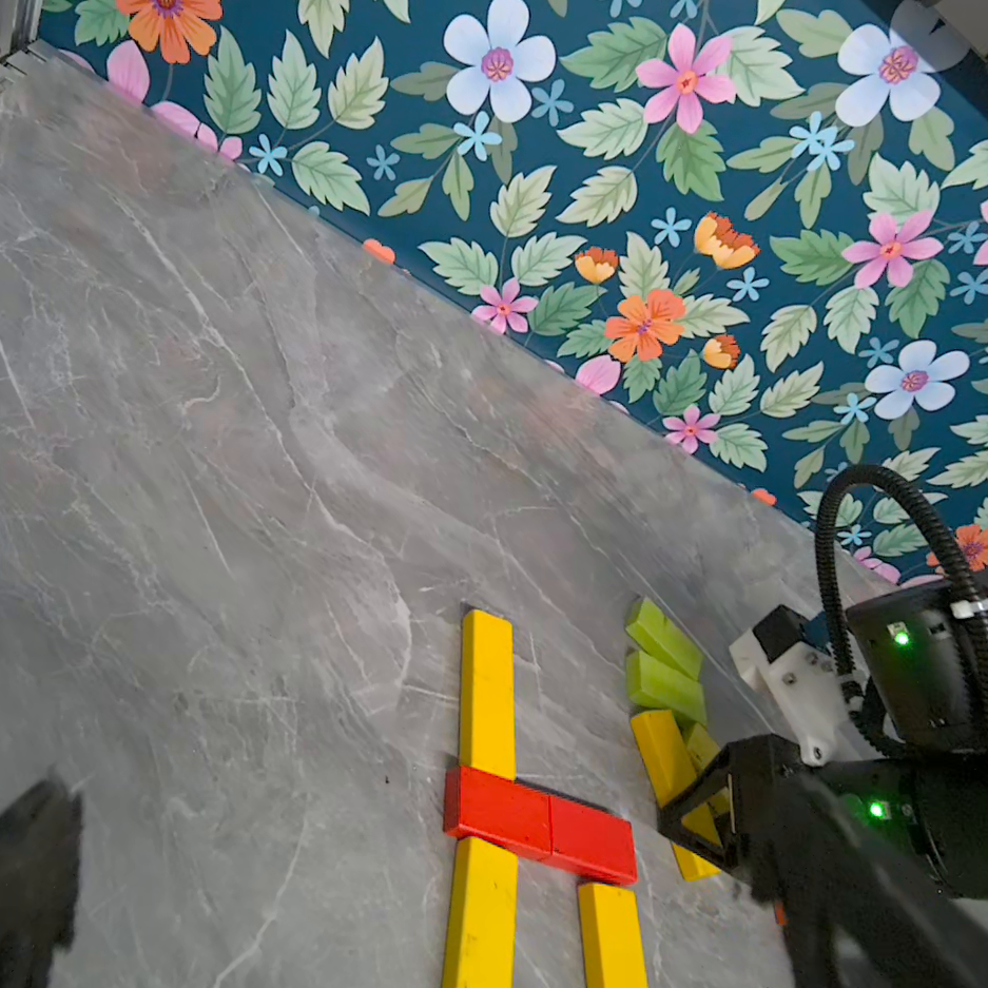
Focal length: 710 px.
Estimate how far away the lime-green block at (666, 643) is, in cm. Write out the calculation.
Physical size ≈ 6.4 cm
Edge pixels: (635, 612), (698, 676)
Size in pixels = √((698 − 635)² + (676 − 612)²) = 90 px
Depth = focal length × physical size / size in pixels = 710 × 6.4 / 90 = 50.5 cm
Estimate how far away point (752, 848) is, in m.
0.365
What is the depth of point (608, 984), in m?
0.352
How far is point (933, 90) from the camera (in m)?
0.524
